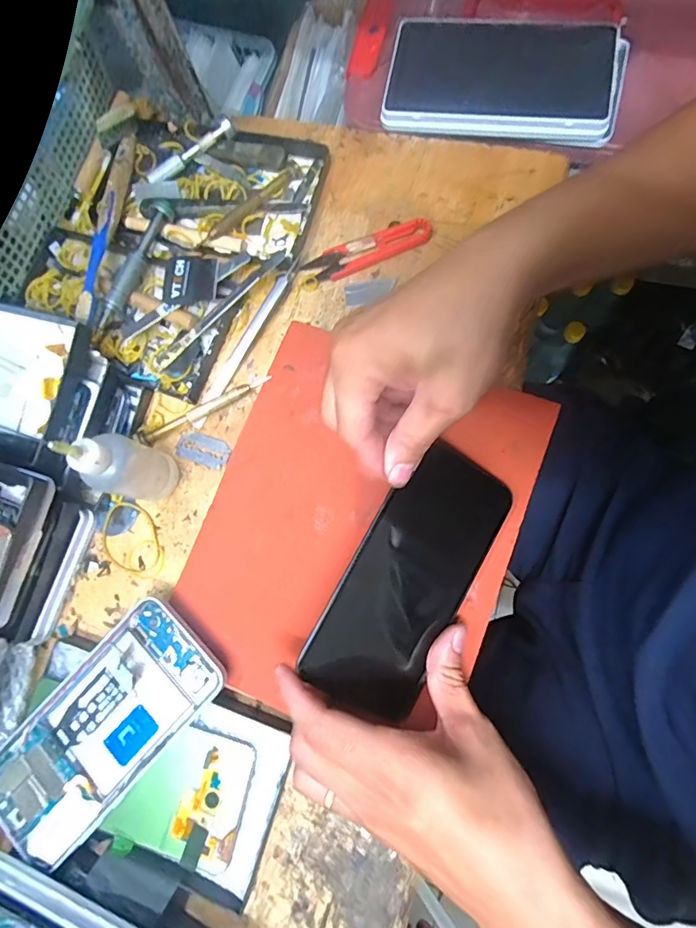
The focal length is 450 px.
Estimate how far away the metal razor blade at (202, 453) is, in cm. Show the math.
Edge pixels: (178, 441), (228, 458)
True size across the line of sight ~ 4.0 cm
Size in the image = sqrt((228 - 178)**2 + (458 - 441)**2) = 53 px
Depth = focal length * true size / size in the image = 450 * 4.0 / 53 = 34.0 cm
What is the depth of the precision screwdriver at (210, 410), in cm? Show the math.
Edge pixels: (139, 439), (270, 378)
True size across the line of sight ~ 10.8 cm
Size in the image = sqrt((270 - 139)**2 + (439 - 378)**2) = 145 px
Depth = focal length * true size / size in the image = 450 * 10.8 / 145 = 33.5 cm
